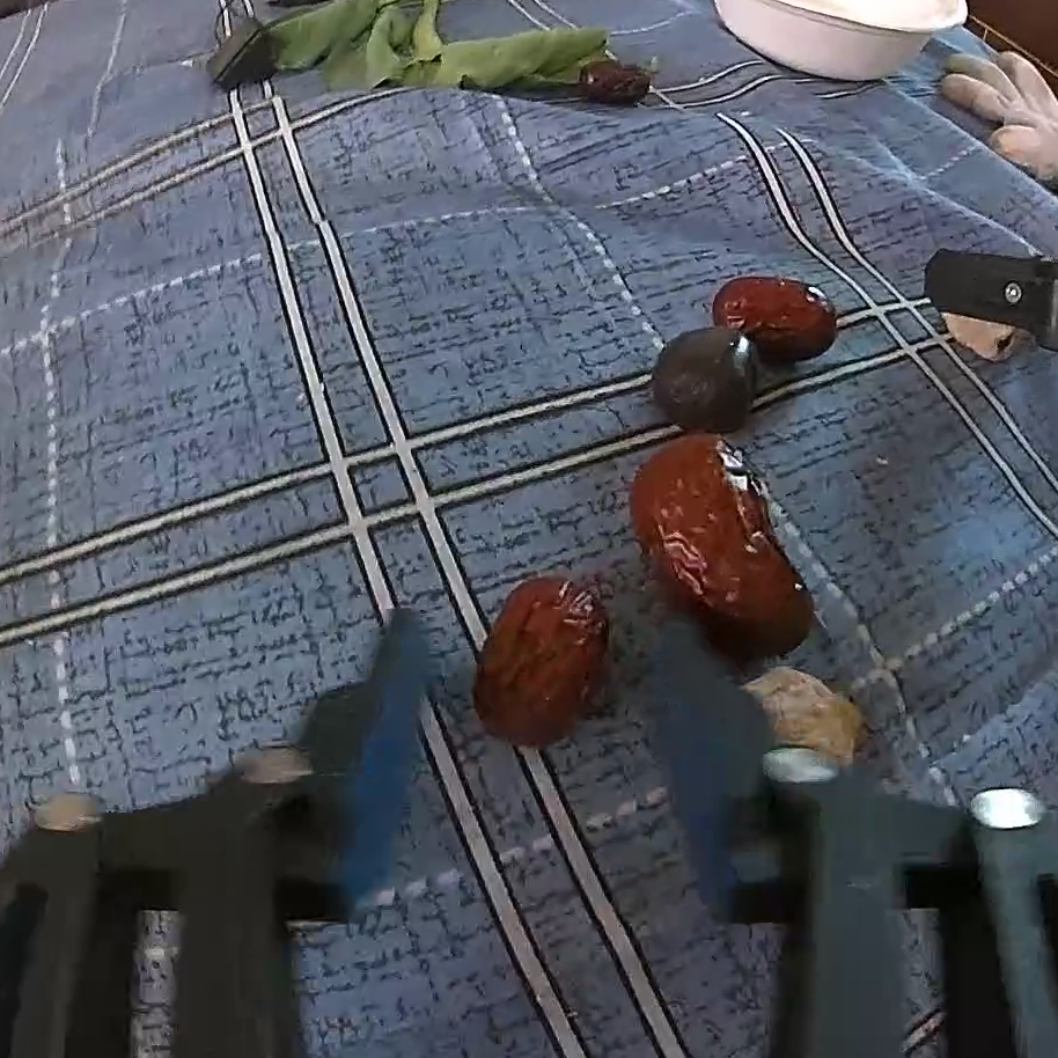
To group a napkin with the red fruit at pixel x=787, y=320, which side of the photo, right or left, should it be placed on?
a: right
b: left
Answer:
a
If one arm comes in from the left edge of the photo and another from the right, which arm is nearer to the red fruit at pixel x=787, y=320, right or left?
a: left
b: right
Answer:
b
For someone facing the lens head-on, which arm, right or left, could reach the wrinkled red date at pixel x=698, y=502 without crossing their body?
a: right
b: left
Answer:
b
